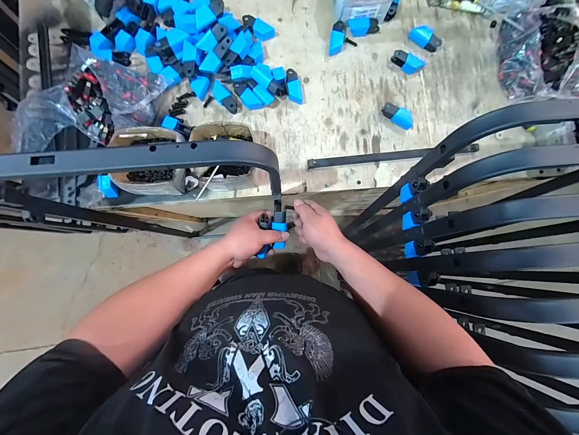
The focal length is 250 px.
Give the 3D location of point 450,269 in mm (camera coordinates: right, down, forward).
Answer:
(283, 92, 439)

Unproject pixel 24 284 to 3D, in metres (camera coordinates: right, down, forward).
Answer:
(-1.401, 0.352, 1.318)

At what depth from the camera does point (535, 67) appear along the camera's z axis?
703 millimetres

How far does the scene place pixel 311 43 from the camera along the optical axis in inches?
27.03

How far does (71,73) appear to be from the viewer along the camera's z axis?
1.875ft

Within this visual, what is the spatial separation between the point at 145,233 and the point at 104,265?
27.2 centimetres

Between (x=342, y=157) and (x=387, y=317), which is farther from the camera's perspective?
(x=342, y=157)

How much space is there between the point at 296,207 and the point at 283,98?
1.161ft

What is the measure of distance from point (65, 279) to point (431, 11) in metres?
1.932

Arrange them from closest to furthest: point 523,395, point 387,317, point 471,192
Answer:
point 523,395 → point 387,317 → point 471,192

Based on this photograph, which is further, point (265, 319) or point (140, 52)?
point (140, 52)

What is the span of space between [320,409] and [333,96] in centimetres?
68.4

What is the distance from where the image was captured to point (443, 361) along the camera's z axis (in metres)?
0.299

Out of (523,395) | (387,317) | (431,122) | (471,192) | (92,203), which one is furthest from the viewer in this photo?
(471,192)

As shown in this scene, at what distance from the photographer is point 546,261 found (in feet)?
1.113

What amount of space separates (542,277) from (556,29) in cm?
74.6

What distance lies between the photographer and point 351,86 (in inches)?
26.87

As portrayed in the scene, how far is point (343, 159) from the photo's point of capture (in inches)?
25.39

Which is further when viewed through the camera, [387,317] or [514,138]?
[514,138]

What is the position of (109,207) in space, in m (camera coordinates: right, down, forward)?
(-0.454, -0.024, 0.628)

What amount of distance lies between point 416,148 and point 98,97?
31.32 inches

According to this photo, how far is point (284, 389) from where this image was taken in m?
0.221

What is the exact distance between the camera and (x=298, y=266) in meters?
1.347
